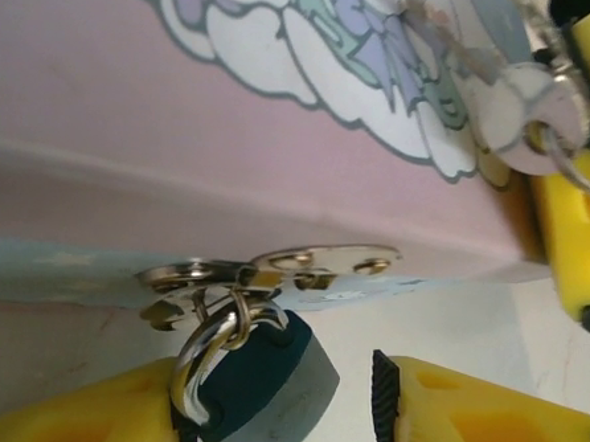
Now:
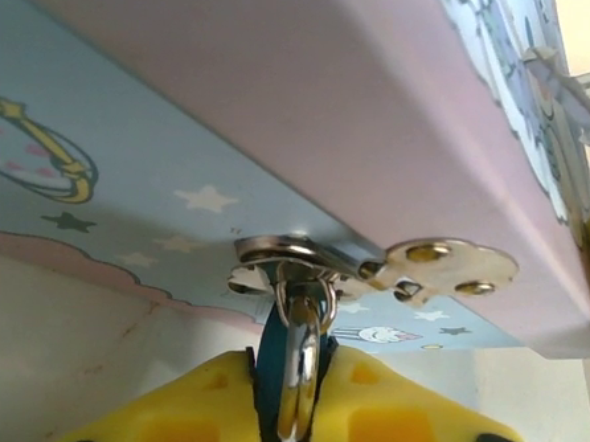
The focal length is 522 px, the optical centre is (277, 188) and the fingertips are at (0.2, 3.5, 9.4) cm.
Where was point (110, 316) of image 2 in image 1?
[81, 326]
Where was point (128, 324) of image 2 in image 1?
[101, 325]
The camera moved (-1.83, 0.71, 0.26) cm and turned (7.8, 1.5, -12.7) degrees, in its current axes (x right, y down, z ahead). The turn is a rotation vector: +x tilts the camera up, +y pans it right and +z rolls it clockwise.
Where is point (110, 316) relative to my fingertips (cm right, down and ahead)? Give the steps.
Match in image 1: (81, 326)
Lens distortion: small
With the camera's turn undone = (81, 326) rotated by (-7.8, -1.5, 12.7) degrees = (22, 355)
Parallax in x = 22 − 110 = -88 px
Pixels from centre = 22 − 277 = -255 px
Depth = (focal length × move right − pixels from centre × move ahead) ÷ parallax = (522 × (-1.83) − (-255) × 0.26) ÷ (-88) = (-955.26 − (-66.3)) ÷ (-88) = -888.96 ÷ (-88) = 10.1 cm
Right of the camera = (x − centre x) × depth ÷ focal length = (110 − 277) × 10.1 ÷ 522 = -3.2 cm
Down from the camera = (y − centre y) × depth ÷ focal length = (316 − 188) × 10.1 ÷ 522 = 2.5 cm
From the fingertips = (right, down, depth) − fingertips = (-3.2, 2.5, 10.1) − (0.2, 3.5, 9.4) = (-3.4, -1.0, 0.7) cm
Is that point where the fingertips would close? maybe
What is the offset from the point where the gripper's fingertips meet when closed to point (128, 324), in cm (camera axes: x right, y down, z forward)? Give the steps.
Match in image 1: (101, 325)
Lens distortion: small
With the camera's turn undone = (101, 325) rotated by (-7.8, -1.5, 12.7) degrees = (43, 359)
Parallax in x = 43 − 128 = -85 px
Pixels from centre = 43 − 277 = -234 px
Depth = (focal length × move right − pixels from centre × move ahead) ÷ parallax = (522 × (-1.83) − (-234) × 0.26) ÷ (-85) = (-955.26 − (-60.84)) ÷ (-85) = -894.42 ÷ (-85) = 10.5 cm
Right of the camera = (x − centre x) × depth ÷ focal length = (128 − 277) × 10.5 ÷ 522 = -3.0 cm
Down from the camera = (y − centre y) × depth ÷ focal length = (324 − 188) × 10.5 ÷ 522 = 2.7 cm
From the fingertips = (right, down, depth) − fingertips = (-3.0, 2.7, 10.5) − (0.2, 3.5, 9.4) = (-3.2, -0.8, 1.1) cm
Is that point where the fingertips would close? maybe
